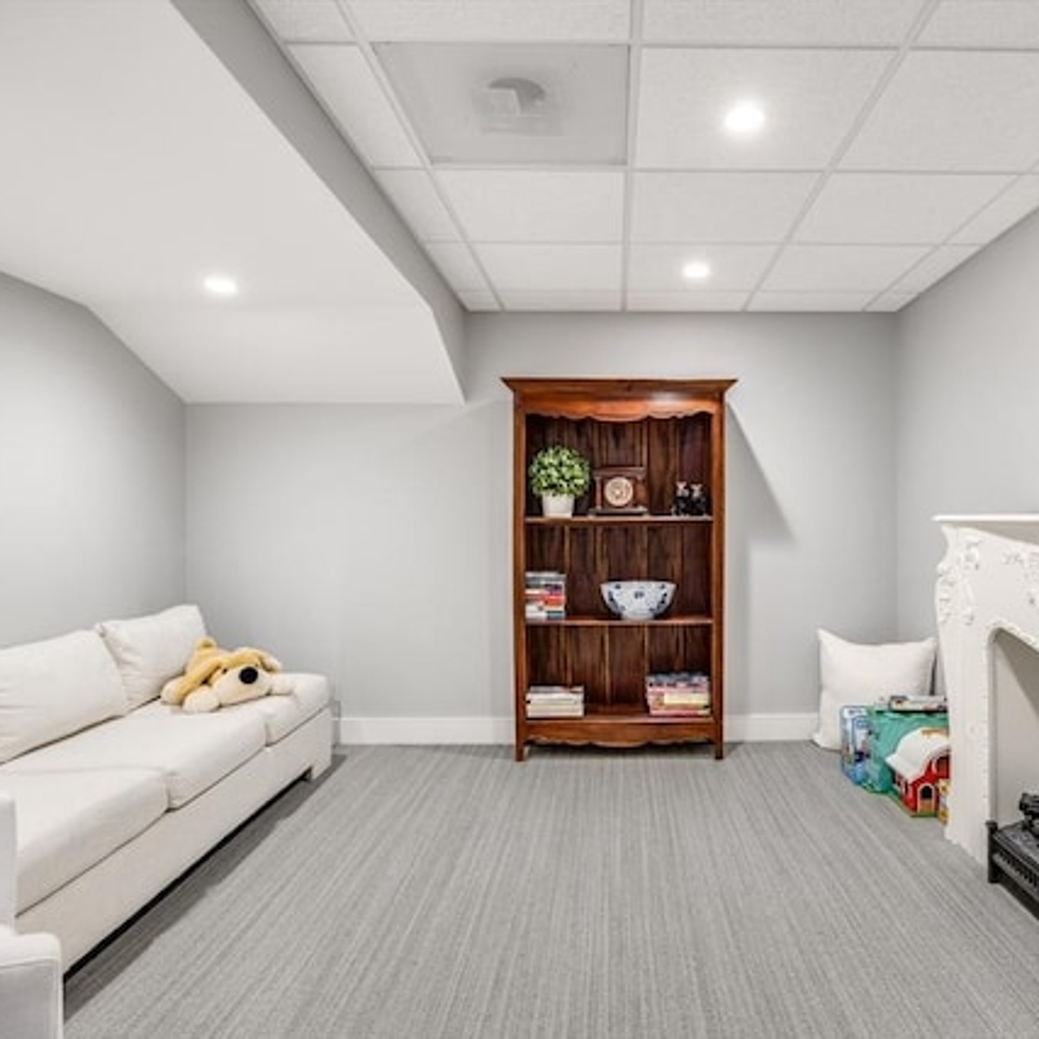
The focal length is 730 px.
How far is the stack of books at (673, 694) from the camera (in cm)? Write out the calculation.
Endpoints: (644, 694), (711, 694)
Actual size: about 36.0 cm
Size in the image = 711 - 644 = 67 px
Distance from the camera = focal length * actual size / size in the image = 730 * 36.0 / 67 = 392.2 cm
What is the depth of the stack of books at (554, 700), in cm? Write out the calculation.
Endpoints: (525, 702), (584, 702)
Actual size: about 32.3 cm
Size in the image = 584 - 525 = 59 px
Distance from the camera = focal length * actual size / size in the image = 730 * 32.3 / 59 = 399.6 cm
